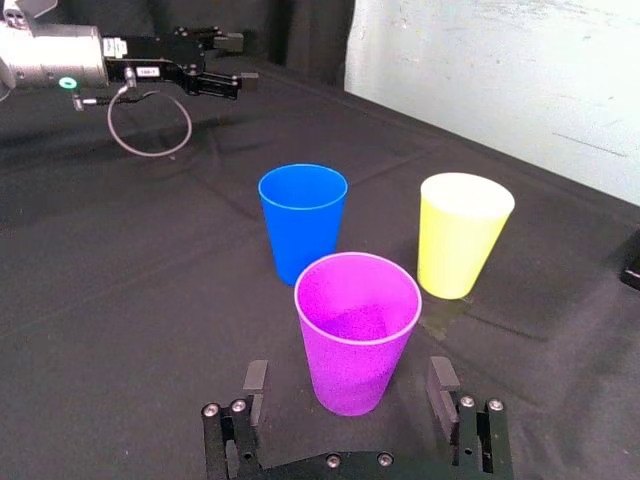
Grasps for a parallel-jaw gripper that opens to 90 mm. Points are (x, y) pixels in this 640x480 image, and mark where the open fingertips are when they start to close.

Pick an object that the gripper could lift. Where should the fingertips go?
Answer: [[276, 320], [433, 341]]

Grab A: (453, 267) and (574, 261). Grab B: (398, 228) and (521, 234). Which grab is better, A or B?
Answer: B

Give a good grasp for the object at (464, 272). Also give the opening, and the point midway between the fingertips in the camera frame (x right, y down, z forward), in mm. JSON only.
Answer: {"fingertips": [[401, 211], [517, 240]], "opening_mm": 85, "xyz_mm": [99, -16, 291]}

